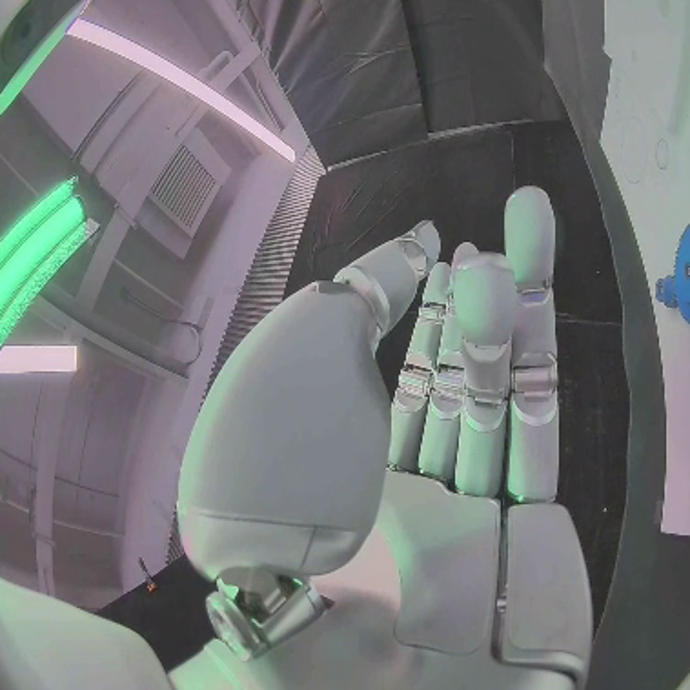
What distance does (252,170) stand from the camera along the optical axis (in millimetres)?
1718

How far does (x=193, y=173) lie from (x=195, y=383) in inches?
44.17

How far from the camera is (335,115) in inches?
39.08

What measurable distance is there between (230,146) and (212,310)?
1.021 metres

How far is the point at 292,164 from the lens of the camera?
1.625 m

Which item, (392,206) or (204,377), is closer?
(392,206)

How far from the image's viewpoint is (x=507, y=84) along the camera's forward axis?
628 mm

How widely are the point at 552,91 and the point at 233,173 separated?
6.695 feet

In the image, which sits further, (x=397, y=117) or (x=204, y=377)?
(x=204, y=377)

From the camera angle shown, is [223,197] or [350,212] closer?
[350,212]

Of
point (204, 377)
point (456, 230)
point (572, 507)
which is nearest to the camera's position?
point (572, 507)

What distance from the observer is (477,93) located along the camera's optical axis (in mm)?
715

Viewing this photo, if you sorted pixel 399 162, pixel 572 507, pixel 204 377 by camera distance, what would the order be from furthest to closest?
1. pixel 204 377
2. pixel 399 162
3. pixel 572 507

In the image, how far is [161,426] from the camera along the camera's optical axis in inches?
51.89

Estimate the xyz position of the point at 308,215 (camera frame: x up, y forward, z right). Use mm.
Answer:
(543, 1232, -200)

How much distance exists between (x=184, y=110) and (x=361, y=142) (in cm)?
101.1

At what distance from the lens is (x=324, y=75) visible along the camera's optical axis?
0.828m

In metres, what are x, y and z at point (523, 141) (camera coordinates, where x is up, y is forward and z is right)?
(0.661, 0.698, 0.711)

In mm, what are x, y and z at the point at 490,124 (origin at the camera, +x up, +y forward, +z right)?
(782, 799, 630)

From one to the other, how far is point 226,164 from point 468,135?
1.669 meters

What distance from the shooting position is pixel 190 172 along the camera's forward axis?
1.351m

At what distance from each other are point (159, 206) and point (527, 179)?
195.3 cm

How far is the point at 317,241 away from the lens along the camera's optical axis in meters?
1.121
